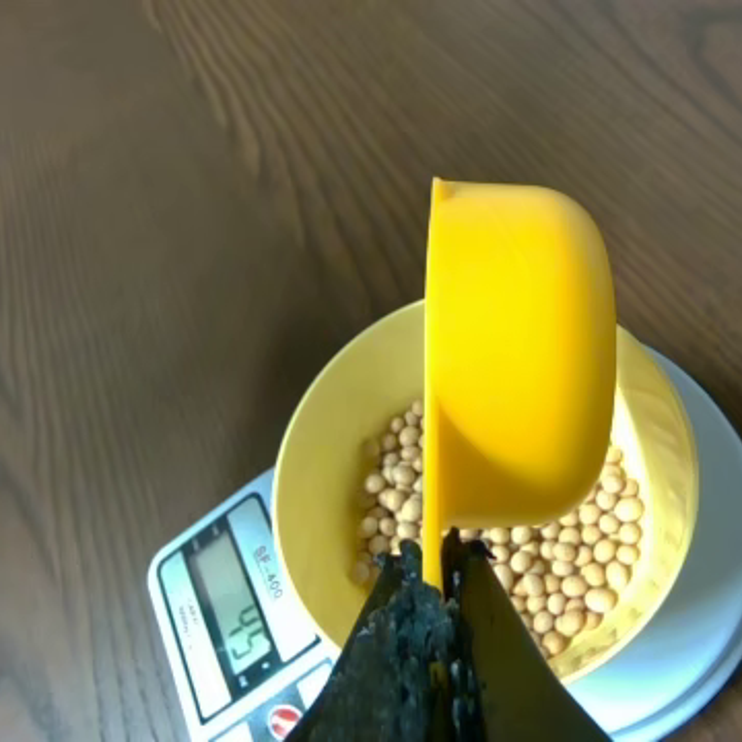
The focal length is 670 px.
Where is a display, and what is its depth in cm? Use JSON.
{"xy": [219, 567], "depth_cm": 26.5}
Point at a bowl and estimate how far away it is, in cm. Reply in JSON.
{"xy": [365, 388], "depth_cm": 22.5}
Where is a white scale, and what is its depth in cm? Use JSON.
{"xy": [250, 658], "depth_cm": 24.4}
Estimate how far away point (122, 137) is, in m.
0.47
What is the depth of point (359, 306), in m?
0.33
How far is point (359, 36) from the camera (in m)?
0.45
